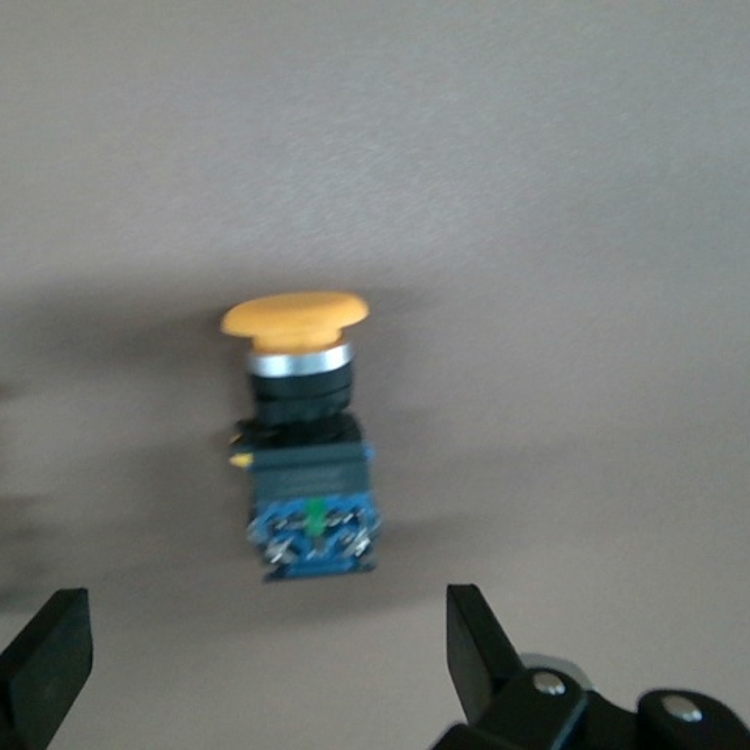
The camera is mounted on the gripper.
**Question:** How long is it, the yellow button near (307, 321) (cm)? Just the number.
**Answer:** 3.8

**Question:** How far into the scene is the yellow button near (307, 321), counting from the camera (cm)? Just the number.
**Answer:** 17.0

